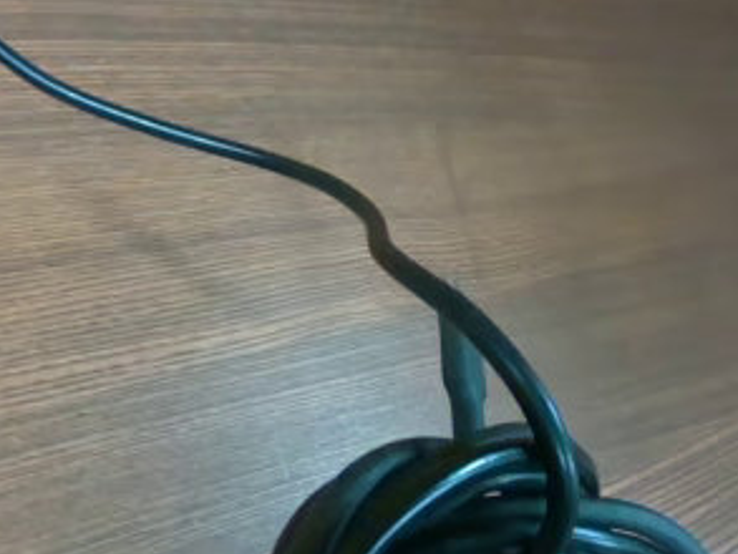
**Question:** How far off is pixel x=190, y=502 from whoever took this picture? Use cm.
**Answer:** I'd say 31.2cm.

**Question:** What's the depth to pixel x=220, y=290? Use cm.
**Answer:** Maybe 35.3cm.

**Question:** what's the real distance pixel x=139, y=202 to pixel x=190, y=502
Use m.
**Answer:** Just about 0.129m.

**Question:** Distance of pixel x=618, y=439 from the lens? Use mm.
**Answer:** Roughly 470mm from the viewpoint.

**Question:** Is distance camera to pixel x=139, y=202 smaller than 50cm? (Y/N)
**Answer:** Y.

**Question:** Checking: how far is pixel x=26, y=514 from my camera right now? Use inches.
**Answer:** Depth: 10.8in.

